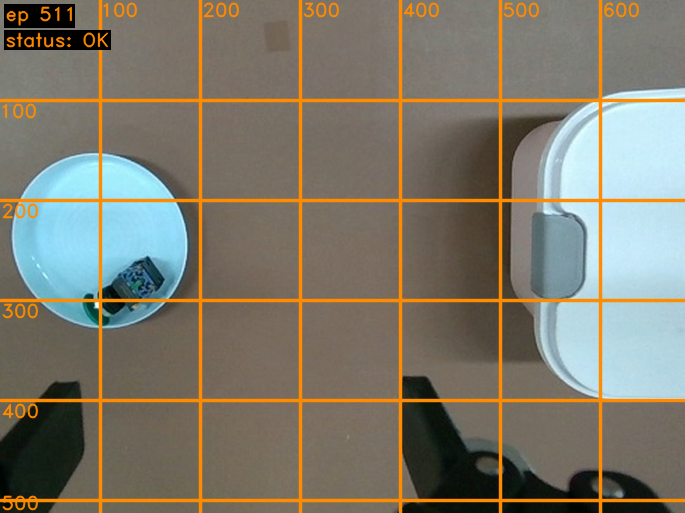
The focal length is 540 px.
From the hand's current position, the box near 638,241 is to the right.
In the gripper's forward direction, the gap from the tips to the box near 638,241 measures 230 millimeters.
